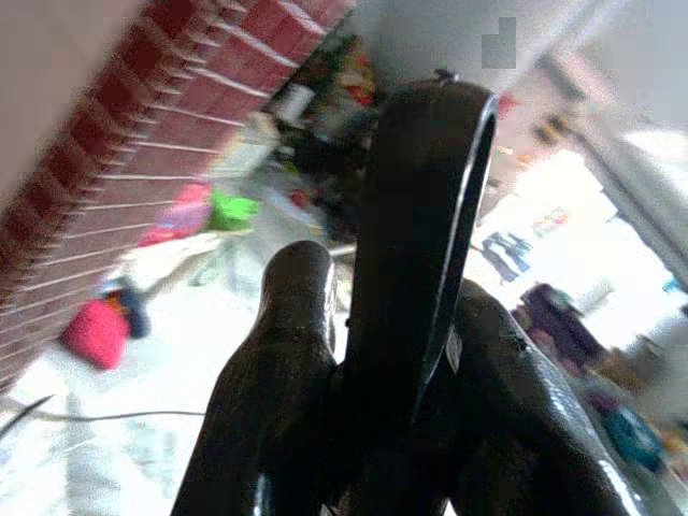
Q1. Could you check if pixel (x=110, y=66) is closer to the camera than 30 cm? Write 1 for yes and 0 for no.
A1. 0

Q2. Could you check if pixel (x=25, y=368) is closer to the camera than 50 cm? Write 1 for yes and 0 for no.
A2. 0

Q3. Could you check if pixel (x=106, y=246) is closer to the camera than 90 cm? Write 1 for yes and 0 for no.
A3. 1

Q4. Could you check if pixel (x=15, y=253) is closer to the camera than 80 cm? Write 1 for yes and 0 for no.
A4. 1

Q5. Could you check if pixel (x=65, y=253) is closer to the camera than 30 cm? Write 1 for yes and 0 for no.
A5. 0

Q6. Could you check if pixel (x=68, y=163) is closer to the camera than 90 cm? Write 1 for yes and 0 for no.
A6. 1

